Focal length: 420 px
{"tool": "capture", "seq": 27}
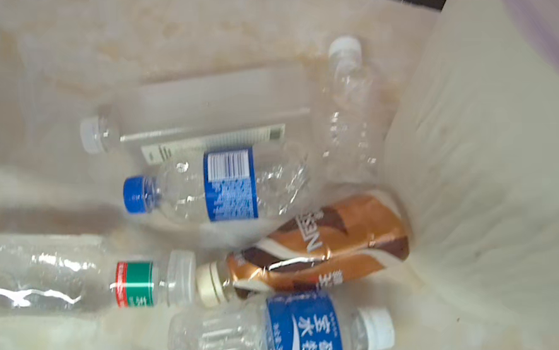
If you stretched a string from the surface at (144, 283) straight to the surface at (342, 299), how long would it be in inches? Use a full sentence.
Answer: Between the surface at (144, 283) and the surface at (342, 299), the distance is 6.4 in.
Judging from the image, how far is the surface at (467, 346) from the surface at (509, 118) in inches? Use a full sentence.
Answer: As the crow flies, the surface at (467, 346) to the surface at (509, 118) is 8.9 in.
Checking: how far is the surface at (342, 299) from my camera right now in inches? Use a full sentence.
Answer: In this image, the depth of the surface at (342, 299) is roughly 14.2 in.
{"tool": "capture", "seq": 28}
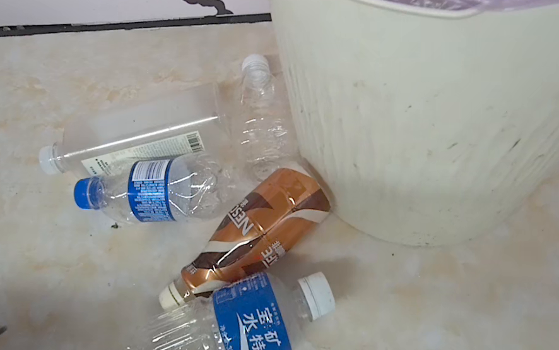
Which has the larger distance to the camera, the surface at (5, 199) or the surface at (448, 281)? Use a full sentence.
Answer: In this photo, of the surface at (5, 199) and the surface at (448, 281), the more distant one is the surface at (5, 199).
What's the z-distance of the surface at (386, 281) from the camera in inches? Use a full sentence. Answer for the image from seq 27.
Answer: The surface at (386, 281) appears at a camera distance of 14.6 in.
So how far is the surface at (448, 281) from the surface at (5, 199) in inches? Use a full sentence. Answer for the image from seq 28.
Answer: The vector from the surface at (448, 281) to the surface at (5, 199) has a length of 18.5 in.
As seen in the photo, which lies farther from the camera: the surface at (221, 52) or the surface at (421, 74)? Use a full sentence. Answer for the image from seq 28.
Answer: Seen from the camera, of the surface at (221, 52) and the surface at (421, 74) the further one is the surface at (221, 52).
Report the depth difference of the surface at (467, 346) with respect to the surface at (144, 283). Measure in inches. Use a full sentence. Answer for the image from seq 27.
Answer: The surface at (467, 346) is farther from the camera than the surface at (144, 283) by 2.0 in.
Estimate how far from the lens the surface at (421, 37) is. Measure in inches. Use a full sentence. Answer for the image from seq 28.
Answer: The camera is separated from the surface at (421, 37) by 7.6 in.
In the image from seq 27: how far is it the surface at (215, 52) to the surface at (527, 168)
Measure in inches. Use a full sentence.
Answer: The straight-line distance between the surface at (215, 52) and the surface at (527, 168) is 12.9 in.
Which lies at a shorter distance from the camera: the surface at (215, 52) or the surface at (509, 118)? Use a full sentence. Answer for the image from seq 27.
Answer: Between the surface at (509, 118) and the surface at (215, 52), the nearer to the camera turns out to be the surface at (509, 118).
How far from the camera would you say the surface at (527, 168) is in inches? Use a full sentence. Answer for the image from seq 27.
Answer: In camera coordinates, the surface at (527, 168) has a depth of 8.0 in.
